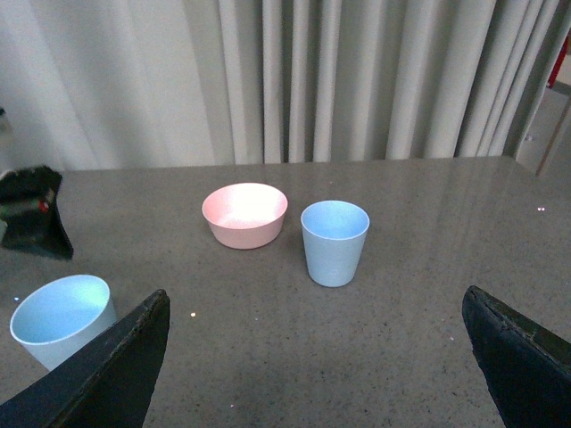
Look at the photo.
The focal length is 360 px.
### For the round pink bowl at (244, 213) to reach the location of the cup at (335, 225), what distances along the camera's left/right, up/down and forward/back are needed? Measure in metres.
Right: 0.127 meters; down: 0.016 meters; back: 0.113 meters

### Is the width of the cup greater than 0.03 meters? (Y/N)
Y

